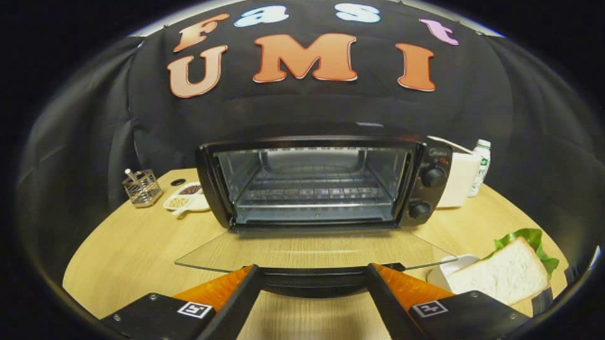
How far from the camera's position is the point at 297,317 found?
182mm

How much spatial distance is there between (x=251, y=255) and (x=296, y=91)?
0.666 meters

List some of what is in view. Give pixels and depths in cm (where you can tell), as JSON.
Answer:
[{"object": "toaster oven door", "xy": [310, 250], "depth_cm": 31.0}, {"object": "white plate", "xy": [442, 272]}, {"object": "small bottle", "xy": [484, 165], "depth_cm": 38.9}, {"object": "small wire basket", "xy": [141, 187]}, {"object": "desk", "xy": [115, 260]}, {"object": "white dish", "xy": [186, 196], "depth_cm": 55.2}]

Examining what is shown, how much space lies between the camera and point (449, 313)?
49 millimetres

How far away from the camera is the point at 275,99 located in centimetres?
75.7

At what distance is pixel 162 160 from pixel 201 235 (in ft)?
2.720

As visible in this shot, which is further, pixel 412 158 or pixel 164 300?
pixel 412 158

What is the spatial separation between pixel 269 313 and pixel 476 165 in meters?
0.502

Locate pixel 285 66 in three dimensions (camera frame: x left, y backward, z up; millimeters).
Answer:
(71, -693, 459)

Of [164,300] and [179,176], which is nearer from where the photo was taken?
[164,300]

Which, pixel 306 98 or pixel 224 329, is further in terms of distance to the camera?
pixel 306 98

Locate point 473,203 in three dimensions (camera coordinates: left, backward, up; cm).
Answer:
(-50.0, -44.1, -9.0)

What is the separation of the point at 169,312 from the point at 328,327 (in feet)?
0.639

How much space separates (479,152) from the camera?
394mm

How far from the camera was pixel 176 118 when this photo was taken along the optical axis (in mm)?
837

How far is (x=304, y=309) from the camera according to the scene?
0.639 ft

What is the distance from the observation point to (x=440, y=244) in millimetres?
295

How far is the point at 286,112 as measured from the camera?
77.4 cm
